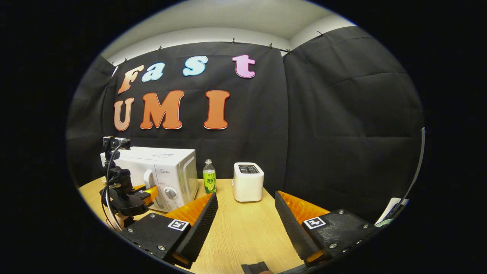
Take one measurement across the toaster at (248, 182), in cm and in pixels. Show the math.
Physical size: about 12.9 cm
Edge pixels: (232, 181), (263, 184)
Size in the image = sqrt((263 - 232)^2 + (184 - 181)^2) = 31 px
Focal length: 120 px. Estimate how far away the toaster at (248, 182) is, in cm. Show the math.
Distance from the camera = focal length * physical size / size in the image = 120 * 12.9 / 31 = 49.9 cm
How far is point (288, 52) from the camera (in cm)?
93.6
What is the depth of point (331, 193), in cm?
53.3
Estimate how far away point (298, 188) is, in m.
0.785
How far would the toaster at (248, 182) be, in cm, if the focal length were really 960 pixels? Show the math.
Distance from the camera = focal length * physical size / size in the image = 960 * 12.9 / 31 = 399.5 cm
